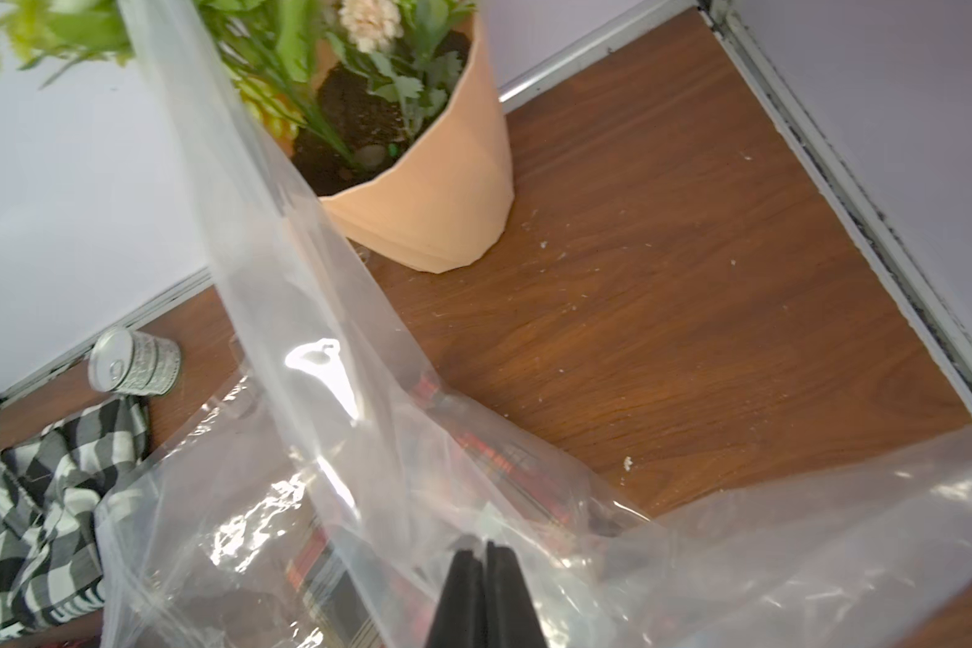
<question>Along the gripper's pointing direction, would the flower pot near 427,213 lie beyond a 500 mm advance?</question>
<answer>no</answer>
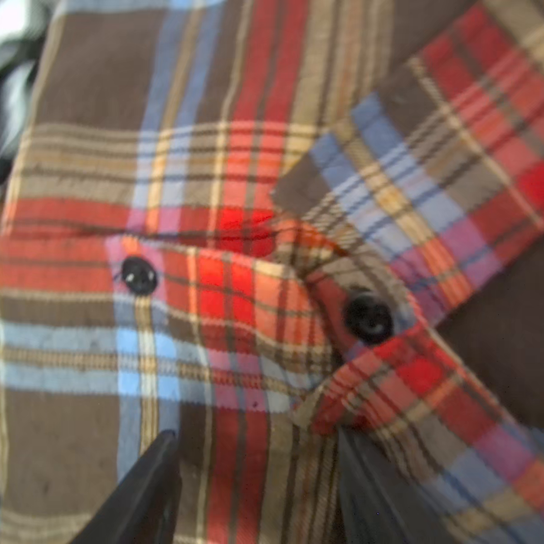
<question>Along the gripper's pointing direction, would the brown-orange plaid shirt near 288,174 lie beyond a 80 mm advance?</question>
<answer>no</answer>
